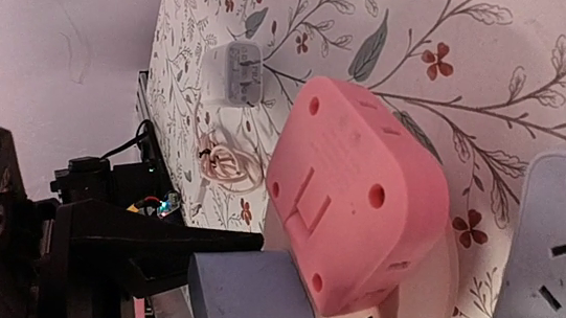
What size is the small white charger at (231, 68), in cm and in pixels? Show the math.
True size: about 3.9 cm
Opposite edges: (231, 42), (231, 106)
Apparent size = 106 - 42 = 64 px
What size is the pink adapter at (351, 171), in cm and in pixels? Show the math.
True size: about 6.7 cm
Opposite edges: (314, 77), (396, 286)
Apparent size = sqrt((396 - 314)^2 + (286 - 77)^2) = 225 px
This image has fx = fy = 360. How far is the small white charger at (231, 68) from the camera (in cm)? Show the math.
Distance from the camera = focal length * true size / apparent size = 360 * 3.9 / 64 = 21.9 cm
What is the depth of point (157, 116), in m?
0.47
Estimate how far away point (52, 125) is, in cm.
51.9
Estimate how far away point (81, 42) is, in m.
0.46
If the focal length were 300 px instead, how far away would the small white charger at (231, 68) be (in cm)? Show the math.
Distance from the camera = focal length * true size / apparent size = 300 * 3.9 / 64 = 18.3 cm
